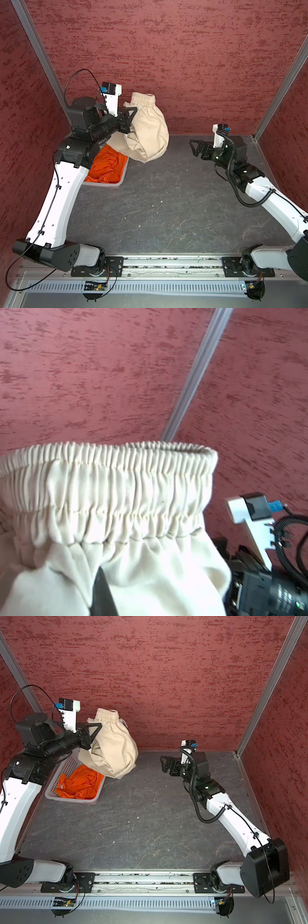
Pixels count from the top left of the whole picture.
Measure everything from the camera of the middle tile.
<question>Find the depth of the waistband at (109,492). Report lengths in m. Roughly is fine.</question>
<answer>0.09 metres</answer>
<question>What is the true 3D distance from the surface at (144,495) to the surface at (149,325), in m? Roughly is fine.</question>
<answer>0.56 metres</answer>
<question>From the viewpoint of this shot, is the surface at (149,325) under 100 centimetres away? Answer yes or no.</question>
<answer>yes</answer>
